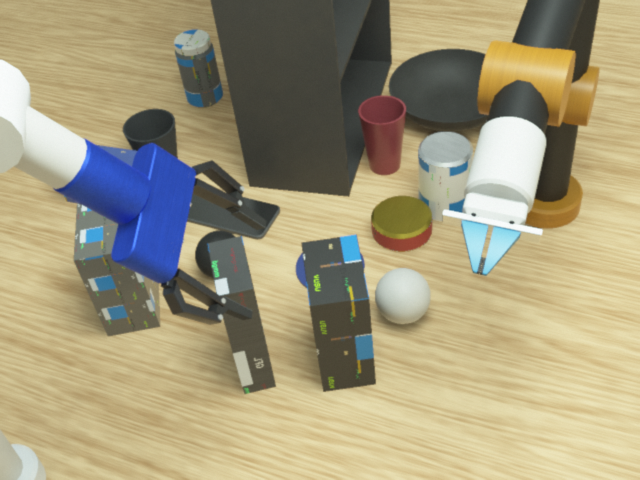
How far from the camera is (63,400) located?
1032 millimetres

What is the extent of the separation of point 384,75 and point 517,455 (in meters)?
0.739

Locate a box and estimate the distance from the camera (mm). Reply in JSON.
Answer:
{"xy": [340, 312], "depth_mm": 900}

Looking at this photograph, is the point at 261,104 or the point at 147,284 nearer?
the point at 147,284

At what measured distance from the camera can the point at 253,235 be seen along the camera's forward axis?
119.1 centimetres

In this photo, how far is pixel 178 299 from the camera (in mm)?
676

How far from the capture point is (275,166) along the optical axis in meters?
1.232

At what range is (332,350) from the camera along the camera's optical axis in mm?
947

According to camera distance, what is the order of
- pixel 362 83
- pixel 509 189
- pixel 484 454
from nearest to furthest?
pixel 509 189
pixel 484 454
pixel 362 83

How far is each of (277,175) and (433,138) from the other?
0.245 metres

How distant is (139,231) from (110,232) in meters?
0.385

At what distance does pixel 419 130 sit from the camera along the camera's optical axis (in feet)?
4.372

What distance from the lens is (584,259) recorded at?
1112 mm

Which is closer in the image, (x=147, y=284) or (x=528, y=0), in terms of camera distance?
(x=528, y=0)

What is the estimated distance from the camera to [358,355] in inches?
37.74

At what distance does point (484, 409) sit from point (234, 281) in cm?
33.0

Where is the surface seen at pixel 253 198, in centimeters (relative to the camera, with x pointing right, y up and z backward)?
(-10.1, 6.3, -125.7)

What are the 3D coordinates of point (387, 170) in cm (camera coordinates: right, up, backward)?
(10.2, 10.5, -125.7)

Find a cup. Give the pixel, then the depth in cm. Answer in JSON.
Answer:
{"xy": [383, 134], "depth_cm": 119.8}
